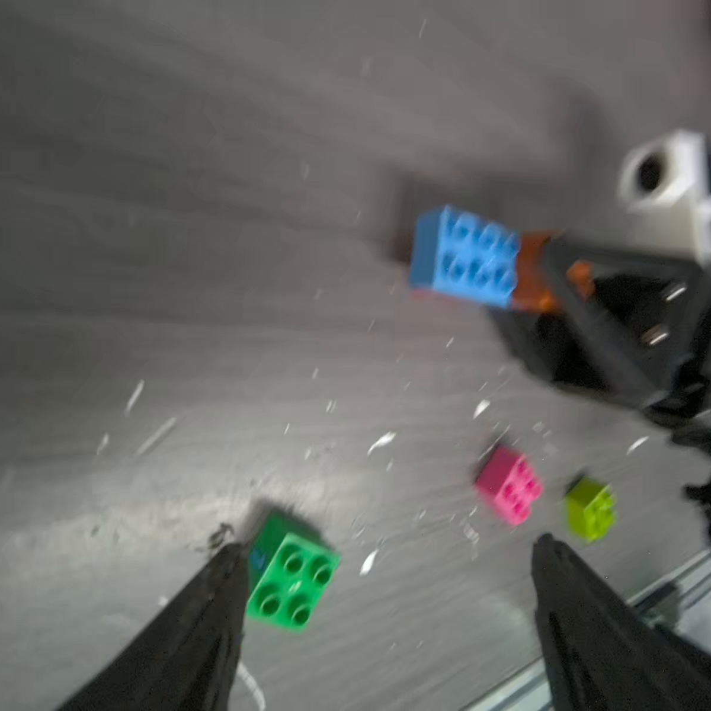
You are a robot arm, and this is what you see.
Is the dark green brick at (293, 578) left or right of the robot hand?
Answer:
Left
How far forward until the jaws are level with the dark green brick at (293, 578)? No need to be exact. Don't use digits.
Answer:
Four centimetres
